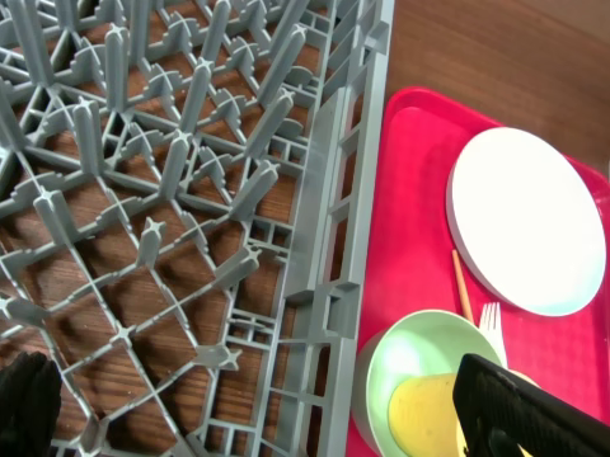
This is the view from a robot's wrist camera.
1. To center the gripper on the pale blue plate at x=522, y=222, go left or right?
Right
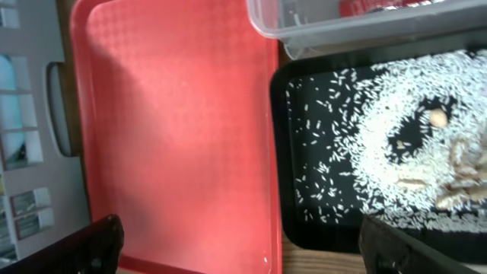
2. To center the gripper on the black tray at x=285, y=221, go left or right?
Right
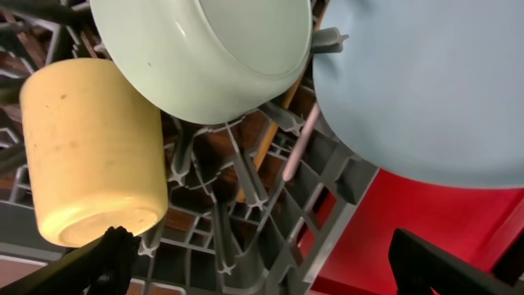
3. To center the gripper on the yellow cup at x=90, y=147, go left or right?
Left
